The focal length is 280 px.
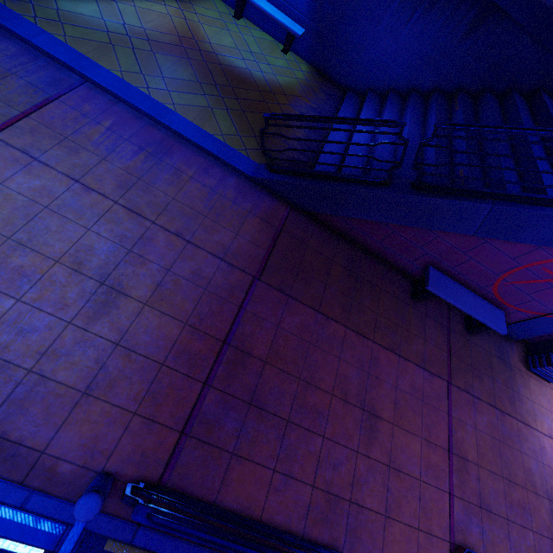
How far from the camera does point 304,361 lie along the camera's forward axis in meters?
5.08

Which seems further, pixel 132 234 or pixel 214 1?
pixel 214 1

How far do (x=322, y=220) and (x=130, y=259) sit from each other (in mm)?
4292

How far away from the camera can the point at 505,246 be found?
570 cm

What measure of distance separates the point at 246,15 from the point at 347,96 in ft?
14.1

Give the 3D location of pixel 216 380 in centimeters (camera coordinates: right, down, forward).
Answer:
(-94, 164, 435)

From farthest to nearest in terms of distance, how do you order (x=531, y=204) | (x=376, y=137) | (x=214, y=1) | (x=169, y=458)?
1. (x=214, y=1)
2. (x=376, y=137)
3. (x=531, y=204)
4. (x=169, y=458)

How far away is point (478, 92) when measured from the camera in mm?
8891

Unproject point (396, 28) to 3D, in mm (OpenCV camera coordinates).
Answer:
(3608, -7489, 8336)

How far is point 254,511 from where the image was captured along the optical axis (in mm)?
3844

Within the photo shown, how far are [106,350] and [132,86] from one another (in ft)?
18.5

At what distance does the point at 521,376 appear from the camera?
291 inches

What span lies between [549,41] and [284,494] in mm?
12571

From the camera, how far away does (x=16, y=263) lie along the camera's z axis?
155 inches

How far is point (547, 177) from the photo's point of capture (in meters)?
6.13

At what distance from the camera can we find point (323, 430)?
4.69m

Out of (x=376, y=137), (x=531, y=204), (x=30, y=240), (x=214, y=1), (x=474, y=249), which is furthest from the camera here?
(x=214, y=1)

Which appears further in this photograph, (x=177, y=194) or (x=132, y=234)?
(x=177, y=194)

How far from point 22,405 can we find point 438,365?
7465 millimetres

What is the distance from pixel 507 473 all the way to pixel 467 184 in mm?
6285

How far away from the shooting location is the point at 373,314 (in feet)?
20.4

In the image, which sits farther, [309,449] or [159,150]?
[159,150]

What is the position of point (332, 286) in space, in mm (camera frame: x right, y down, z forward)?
(1227, 219, 6086)
